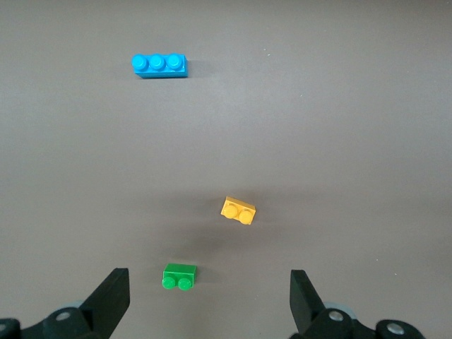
1. Scanning the image column by column from left to right, which do you reach first, the yellow block at pixel [237, 210] or the blue brick at pixel [156, 65]?
The blue brick.
2. With zero at the image's left edge, would a horizontal ruler reading at the yellow block at pixel [237, 210] exceed one at the blue brick at pixel [156, 65]?
Yes.
3. If your eyes travel up the frame, which of the yellow block at pixel [237, 210] or the green two-stud brick at pixel [179, 275] is the final one they meet?
The yellow block.
4. From the camera's perspective, if the gripper moves sideways to knock the green two-stud brick at pixel [179, 275] aside, is the gripper side closest to the green two-stud brick at pixel [179, 275] its right or left?
Left.
